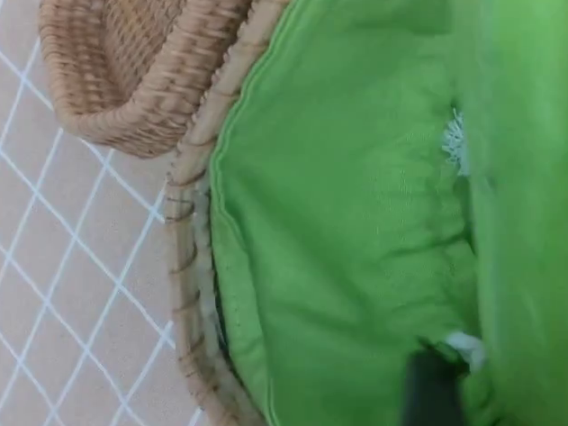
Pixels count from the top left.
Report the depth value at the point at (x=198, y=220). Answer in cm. 20.9
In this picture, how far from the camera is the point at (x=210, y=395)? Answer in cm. 21.4
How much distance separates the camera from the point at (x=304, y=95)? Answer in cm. 21.0
